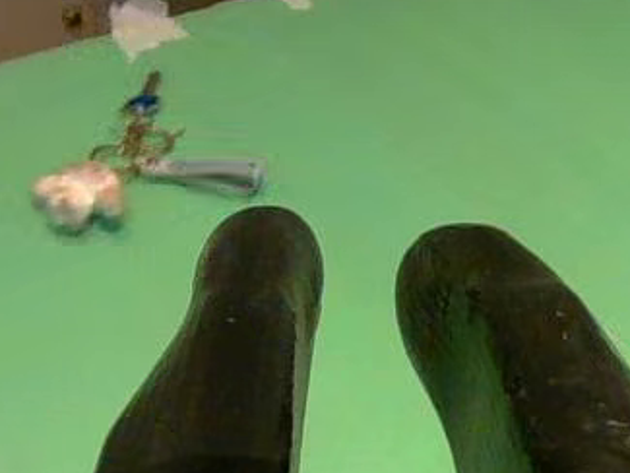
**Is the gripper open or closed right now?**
It's open.

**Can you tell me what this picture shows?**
Two dark gripper fingers reach over a green surface where a bunch of keys lies with a grey cylinder-shaped piece and a pale, lumpy charm attached.

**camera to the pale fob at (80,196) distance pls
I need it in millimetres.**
The camera is 374 mm from the pale fob at (80,196).

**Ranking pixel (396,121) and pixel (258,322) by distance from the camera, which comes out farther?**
I'd go with pixel (396,121).

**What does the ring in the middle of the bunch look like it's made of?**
It looks like it's made of metal.

